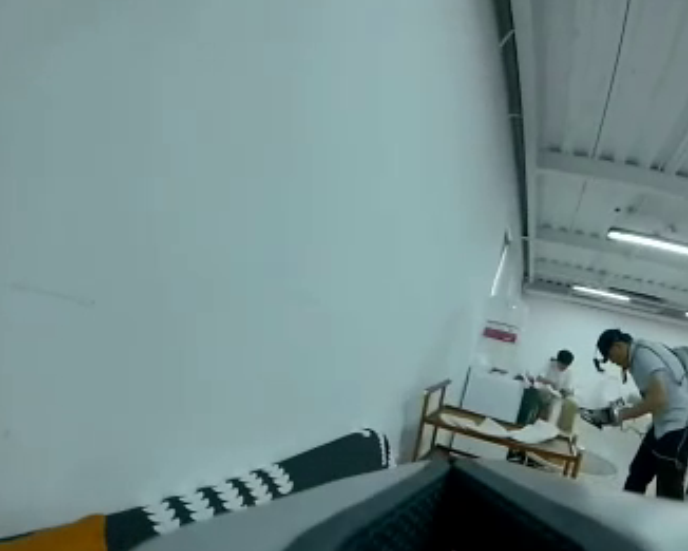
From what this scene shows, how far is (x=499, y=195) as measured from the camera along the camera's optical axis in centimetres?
217.2

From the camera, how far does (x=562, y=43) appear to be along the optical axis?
1389 millimetres

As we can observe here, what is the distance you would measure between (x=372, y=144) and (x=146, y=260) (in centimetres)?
57.3

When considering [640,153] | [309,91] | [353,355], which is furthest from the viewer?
[640,153]

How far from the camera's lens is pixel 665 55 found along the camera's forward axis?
1.02 metres

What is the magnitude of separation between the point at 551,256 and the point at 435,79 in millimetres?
4152

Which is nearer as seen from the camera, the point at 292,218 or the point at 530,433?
the point at 292,218

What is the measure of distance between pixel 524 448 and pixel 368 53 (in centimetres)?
135.8

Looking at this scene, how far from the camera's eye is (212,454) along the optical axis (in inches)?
20.14

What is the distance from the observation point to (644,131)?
62.17 inches

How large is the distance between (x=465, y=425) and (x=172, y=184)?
122.5 cm

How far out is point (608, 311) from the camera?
12.098ft

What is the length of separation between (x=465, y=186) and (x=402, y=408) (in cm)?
108.0

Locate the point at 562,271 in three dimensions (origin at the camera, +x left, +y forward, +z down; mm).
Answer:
(-3206, 3984, -122)

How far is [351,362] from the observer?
0.86 meters

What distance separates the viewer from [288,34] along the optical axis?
497 millimetres

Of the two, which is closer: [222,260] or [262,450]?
[222,260]

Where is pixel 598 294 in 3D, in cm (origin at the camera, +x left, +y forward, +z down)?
(-377.5, 376.5, 22.3)

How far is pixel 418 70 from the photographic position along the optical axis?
0.89 metres

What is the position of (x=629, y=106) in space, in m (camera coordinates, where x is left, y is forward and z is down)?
(-1.840, 1.483, -1.253)

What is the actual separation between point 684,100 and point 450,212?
6.054 ft

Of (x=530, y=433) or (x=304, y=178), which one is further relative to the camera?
(x=530, y=433)

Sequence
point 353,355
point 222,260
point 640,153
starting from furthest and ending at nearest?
point 640,153, point 353,355, point 222,260
